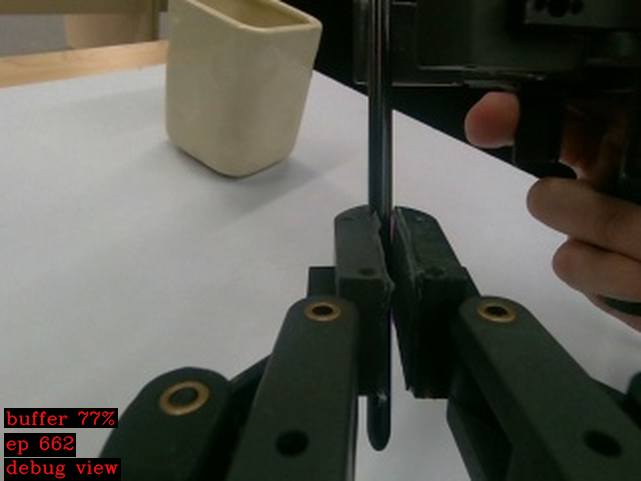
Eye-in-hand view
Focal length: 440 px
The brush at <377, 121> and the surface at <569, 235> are 10.4cm apart.
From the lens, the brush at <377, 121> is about 10.3cm away.
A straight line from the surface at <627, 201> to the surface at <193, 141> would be 26.4cm long.
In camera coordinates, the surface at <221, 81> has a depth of 27.6cm.
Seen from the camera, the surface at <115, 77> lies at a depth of 40.2cm.
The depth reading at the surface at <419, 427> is 20.4cm.
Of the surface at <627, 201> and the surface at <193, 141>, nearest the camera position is the surface at <627, 201>.
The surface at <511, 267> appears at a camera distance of 32.1cm.
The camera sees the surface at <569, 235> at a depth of 16.2cm.
